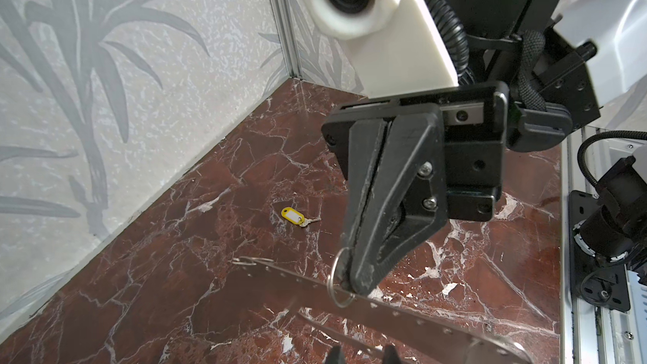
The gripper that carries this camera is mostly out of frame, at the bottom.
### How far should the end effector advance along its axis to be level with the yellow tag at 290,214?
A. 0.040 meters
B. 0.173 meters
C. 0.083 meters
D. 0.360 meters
D.

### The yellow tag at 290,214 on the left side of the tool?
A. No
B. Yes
B.

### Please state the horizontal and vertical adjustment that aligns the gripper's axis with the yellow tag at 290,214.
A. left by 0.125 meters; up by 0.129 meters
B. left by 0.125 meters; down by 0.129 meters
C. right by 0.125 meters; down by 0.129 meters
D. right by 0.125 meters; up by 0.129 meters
B.

